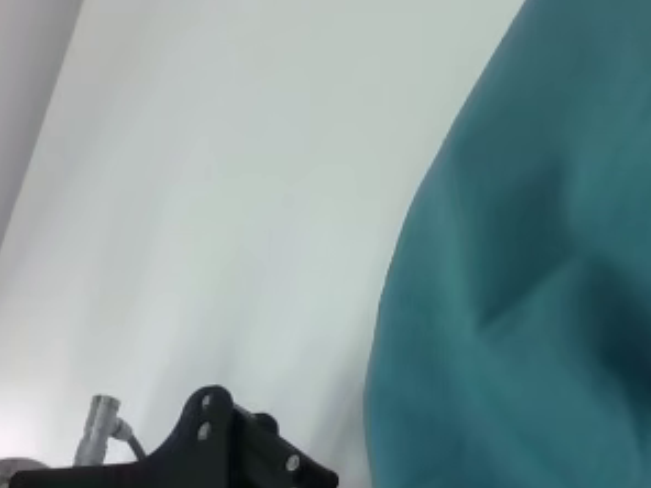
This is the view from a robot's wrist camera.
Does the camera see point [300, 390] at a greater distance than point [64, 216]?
no

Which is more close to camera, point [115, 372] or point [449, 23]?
point [449, 23]

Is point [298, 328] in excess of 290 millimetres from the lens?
yes

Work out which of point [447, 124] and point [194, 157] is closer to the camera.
point [447, 124]

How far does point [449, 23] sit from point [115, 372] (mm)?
258 millimetres

